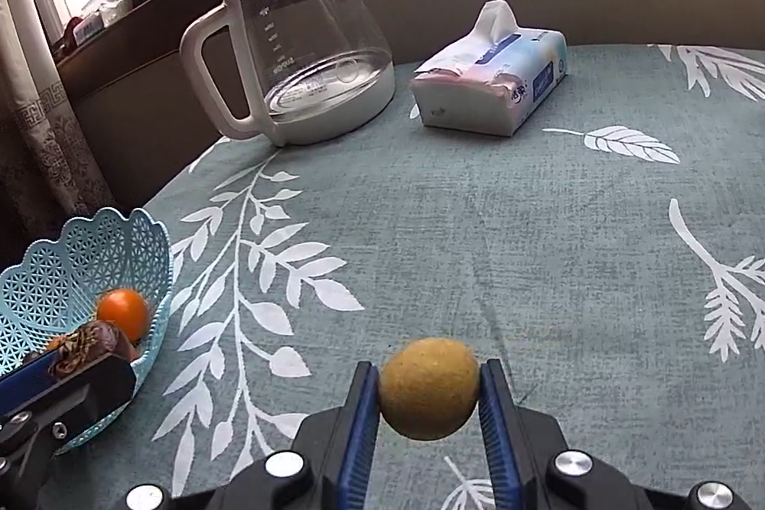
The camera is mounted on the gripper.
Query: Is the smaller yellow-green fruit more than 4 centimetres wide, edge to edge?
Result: No
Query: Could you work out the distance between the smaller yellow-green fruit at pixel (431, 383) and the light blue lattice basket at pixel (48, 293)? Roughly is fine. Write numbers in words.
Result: Thirty-seven centimetres
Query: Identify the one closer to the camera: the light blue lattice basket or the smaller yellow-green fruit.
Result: The smaller yellow-green fruit
